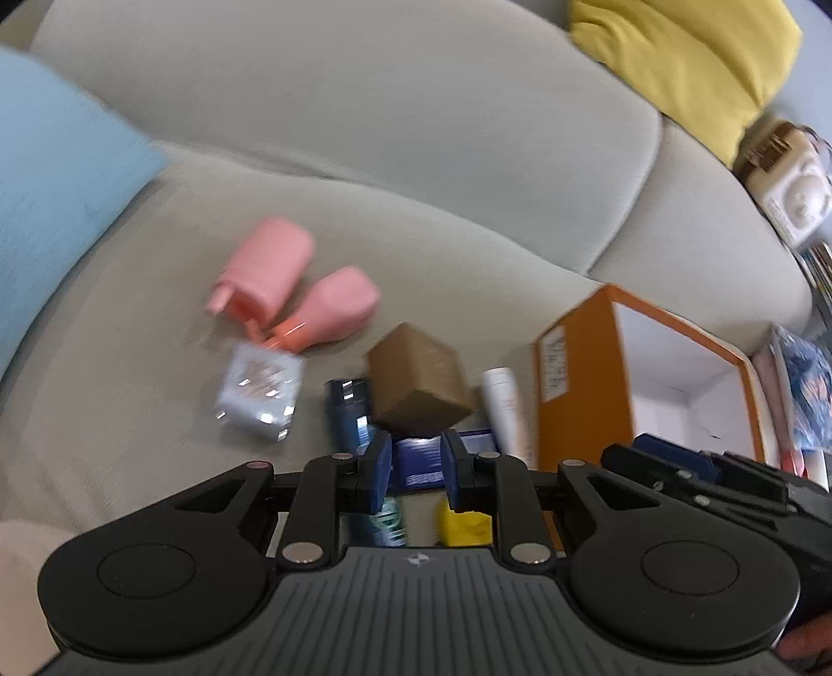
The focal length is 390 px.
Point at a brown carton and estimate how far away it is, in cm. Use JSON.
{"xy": [416, 382], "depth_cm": 23.1}
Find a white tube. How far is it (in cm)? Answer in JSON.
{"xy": [501, 405], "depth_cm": 28.7}
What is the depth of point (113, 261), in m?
0.253
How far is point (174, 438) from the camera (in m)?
0.222
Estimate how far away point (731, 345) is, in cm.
69.6
